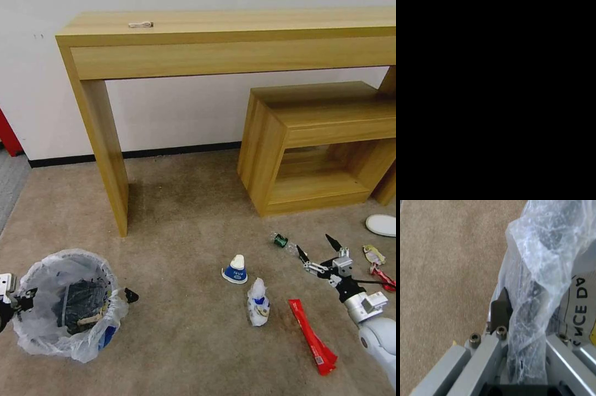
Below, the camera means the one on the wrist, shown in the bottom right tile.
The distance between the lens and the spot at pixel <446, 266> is 46.4 cm.
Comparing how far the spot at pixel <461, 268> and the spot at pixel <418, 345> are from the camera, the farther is the spot at pixel <461, 268>.
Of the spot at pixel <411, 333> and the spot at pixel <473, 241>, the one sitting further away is the spot at pixel <473, 241>.
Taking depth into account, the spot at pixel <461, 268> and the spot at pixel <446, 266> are 5.6 cm apart.
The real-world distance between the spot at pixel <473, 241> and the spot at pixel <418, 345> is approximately 32.1 cm.
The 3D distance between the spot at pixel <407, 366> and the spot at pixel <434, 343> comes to 8.7 cm.
